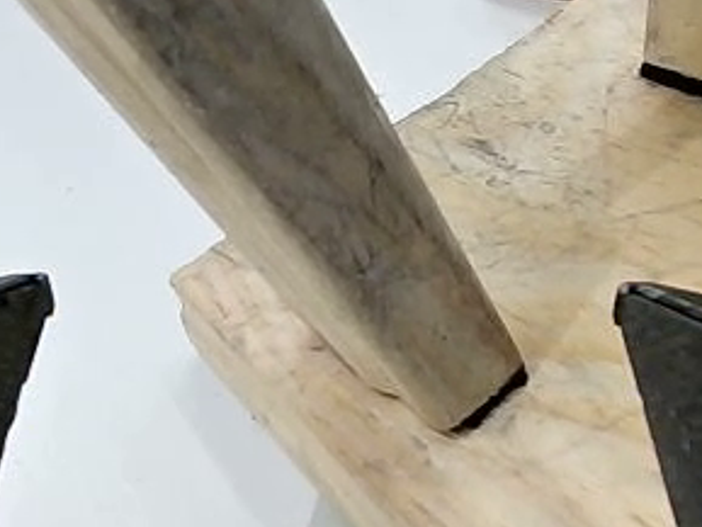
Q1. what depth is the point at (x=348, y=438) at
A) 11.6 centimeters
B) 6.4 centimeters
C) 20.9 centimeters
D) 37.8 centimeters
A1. A

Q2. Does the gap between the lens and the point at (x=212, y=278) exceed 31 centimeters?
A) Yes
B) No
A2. B

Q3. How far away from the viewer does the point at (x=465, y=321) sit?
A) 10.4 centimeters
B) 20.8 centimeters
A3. A

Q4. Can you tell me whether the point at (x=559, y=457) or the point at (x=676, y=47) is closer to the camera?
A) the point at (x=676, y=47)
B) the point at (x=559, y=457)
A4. B

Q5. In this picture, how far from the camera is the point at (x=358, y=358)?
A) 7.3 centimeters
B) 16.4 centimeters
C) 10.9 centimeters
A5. C

